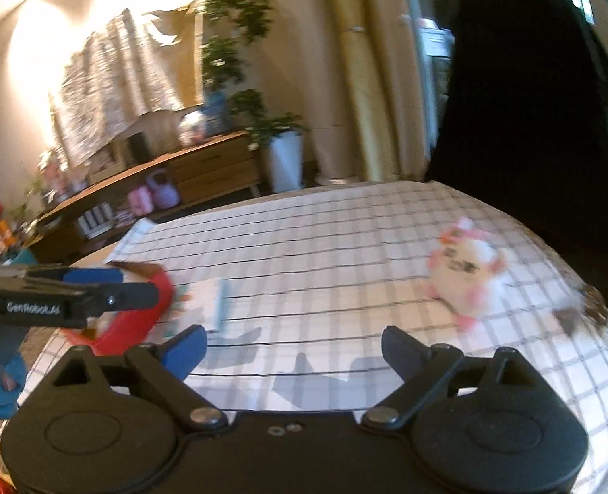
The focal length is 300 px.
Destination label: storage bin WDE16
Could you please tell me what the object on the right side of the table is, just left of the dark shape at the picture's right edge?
It is a white and pink plush toy.
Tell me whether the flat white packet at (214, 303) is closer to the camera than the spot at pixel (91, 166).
yes
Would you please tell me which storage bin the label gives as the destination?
Storage bin WDE16
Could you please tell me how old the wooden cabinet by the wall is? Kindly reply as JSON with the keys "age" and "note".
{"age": null, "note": "The cabinet's age can't be told from the photo."}
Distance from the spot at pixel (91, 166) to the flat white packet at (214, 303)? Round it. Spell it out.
two hundred four centimetres
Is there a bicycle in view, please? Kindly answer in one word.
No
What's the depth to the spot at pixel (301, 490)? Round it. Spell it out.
four centimetres
